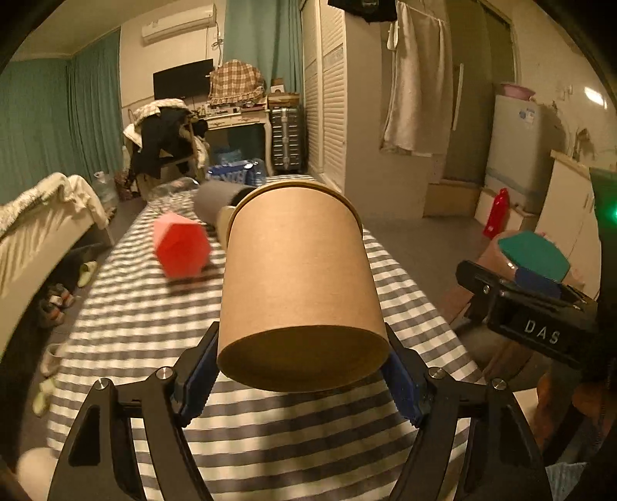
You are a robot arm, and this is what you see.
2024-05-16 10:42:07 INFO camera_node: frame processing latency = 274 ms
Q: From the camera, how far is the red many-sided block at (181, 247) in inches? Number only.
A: 9.0
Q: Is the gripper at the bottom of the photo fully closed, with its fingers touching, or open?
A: The gripper is open, with its fingers apart on either side of an object.
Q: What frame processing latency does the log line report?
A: The log line reports a frame processing latency of 274 ms.
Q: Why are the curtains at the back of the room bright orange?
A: The curtains at the back of the room are not orange but a teal green.
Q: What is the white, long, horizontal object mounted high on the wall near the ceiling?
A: It is an air conditioner.
